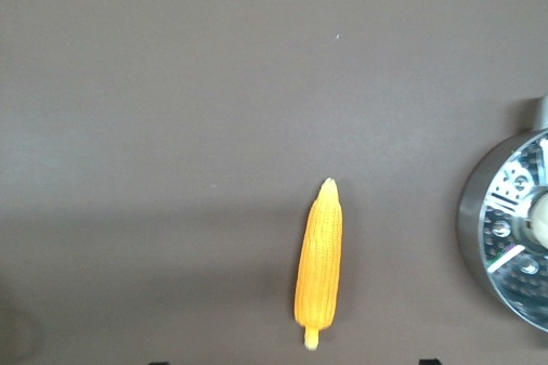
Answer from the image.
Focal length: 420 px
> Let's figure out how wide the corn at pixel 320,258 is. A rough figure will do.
Width-wise, the corn at pixel 320,258 comes in at 5 cm.
